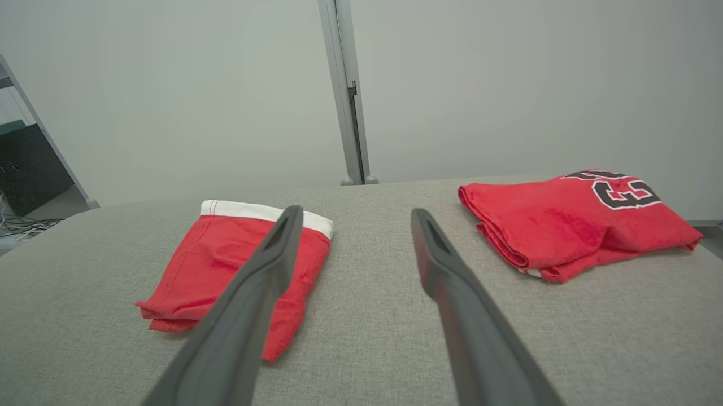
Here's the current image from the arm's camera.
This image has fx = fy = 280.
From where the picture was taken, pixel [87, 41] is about 71.0 cm away.
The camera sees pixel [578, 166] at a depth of 69.3 cm.
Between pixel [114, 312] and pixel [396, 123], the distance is 64.2 cm.
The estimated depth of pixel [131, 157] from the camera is 88.6 cm.
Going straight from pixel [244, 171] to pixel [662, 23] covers 105.9 cm.
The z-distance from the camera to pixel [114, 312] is 29.0 cm.
